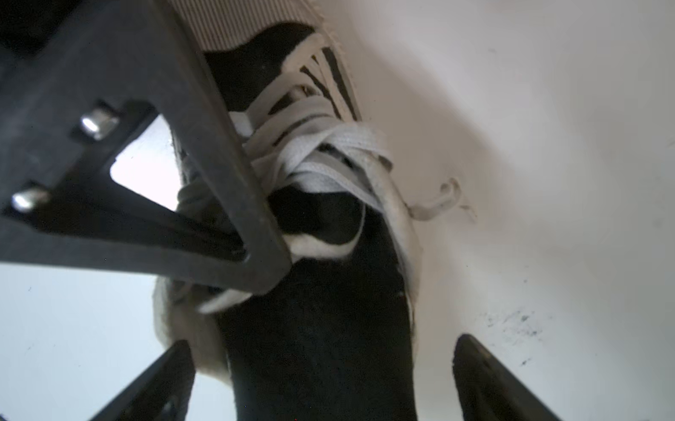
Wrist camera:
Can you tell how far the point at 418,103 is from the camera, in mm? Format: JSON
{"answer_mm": 175}
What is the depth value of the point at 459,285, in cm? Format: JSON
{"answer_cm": 19.9}
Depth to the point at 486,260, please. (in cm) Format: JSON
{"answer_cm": 19.7}
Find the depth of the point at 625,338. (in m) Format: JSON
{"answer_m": 0.217}
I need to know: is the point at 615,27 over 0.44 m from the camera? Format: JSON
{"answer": false}
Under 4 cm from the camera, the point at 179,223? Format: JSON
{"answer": false}
